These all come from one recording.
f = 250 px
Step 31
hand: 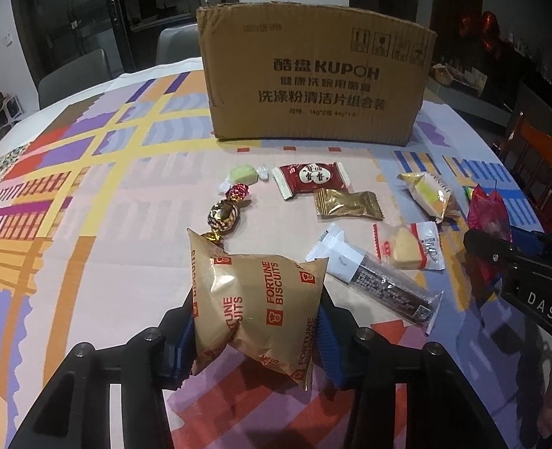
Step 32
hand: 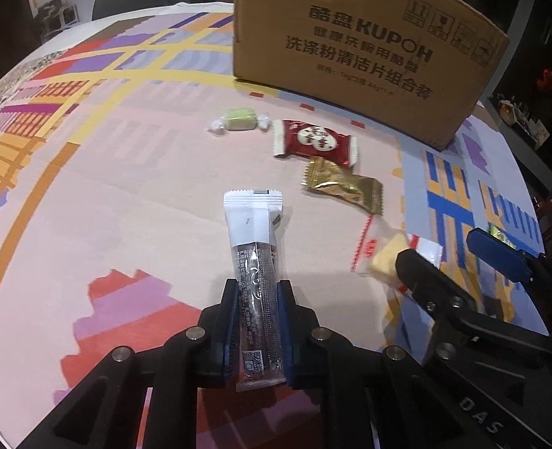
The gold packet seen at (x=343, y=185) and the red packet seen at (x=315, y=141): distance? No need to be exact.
4 cm
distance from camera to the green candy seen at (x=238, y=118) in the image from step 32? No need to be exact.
18 cm
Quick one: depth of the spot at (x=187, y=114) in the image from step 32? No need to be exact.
19 cm
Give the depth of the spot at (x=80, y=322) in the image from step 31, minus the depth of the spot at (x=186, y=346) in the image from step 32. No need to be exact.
7 cm
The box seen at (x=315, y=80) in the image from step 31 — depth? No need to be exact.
20 cm
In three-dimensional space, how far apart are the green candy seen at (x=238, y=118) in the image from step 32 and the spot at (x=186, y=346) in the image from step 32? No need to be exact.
17 cm
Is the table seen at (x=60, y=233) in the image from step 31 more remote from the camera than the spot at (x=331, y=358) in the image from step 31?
Yep
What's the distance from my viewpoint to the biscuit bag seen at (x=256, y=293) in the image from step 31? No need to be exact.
9 cm
